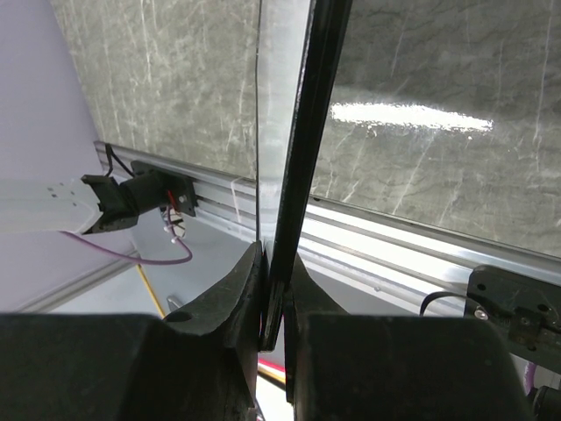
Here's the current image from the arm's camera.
- depth gap the point at (342, 124) vs the point at (462, 99): 7.6 centimetres
- the point at (132, 239) depth estimate: 88.3 centimetres
- the point at (222, 212) camera distance: 51.5 centimetres
- measured distance the point at (159, 195) to the point at (86, 117): 33.8 centimetres
